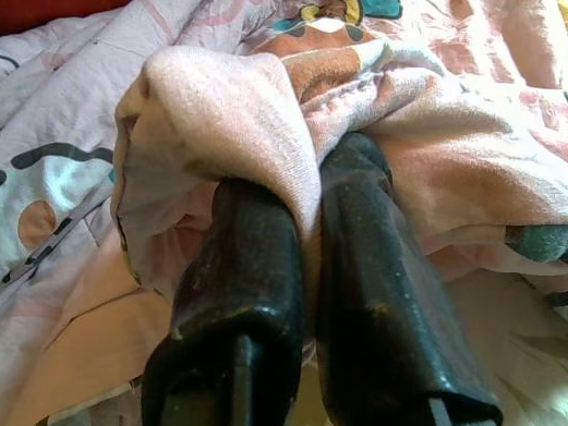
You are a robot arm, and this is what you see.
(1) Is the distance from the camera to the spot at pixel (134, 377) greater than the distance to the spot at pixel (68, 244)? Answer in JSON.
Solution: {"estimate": false}
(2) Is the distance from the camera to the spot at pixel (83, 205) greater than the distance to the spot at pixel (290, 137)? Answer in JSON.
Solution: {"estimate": true}
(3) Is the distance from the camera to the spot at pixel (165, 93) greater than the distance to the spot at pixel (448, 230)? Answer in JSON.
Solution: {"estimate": false}
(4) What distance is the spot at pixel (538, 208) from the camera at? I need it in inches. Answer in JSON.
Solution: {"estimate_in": 3.3}
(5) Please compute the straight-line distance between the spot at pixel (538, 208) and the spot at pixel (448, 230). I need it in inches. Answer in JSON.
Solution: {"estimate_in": 0.7}
